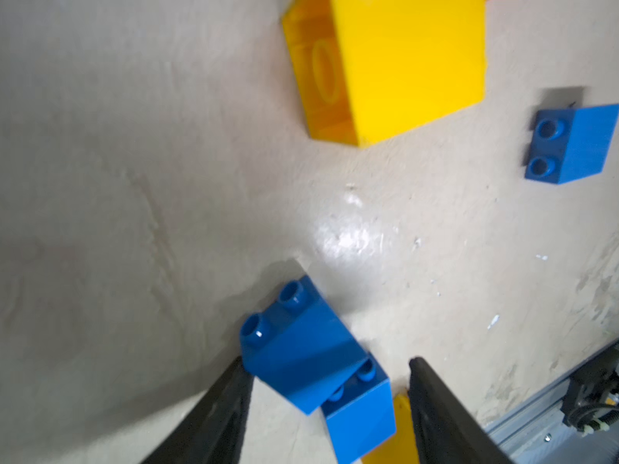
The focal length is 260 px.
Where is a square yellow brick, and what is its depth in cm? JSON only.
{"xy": [389, 62], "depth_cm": 5.4}
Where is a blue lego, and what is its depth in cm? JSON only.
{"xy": [570, 144], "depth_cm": 11.6}
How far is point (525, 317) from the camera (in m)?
0.184
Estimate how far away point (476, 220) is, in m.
0.130
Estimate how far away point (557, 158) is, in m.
0.120
